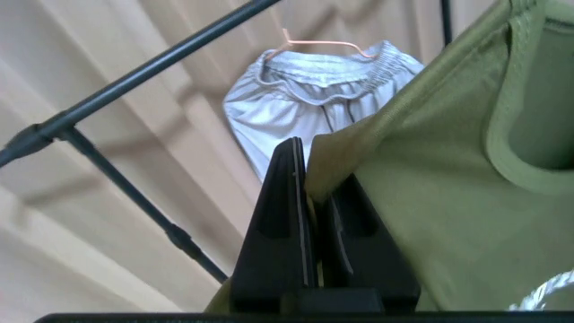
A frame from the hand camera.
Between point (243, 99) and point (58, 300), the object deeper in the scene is point (58, 300).
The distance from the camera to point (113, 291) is 82cm.
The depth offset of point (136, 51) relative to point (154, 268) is -25cm.
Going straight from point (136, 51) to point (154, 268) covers 57cm.
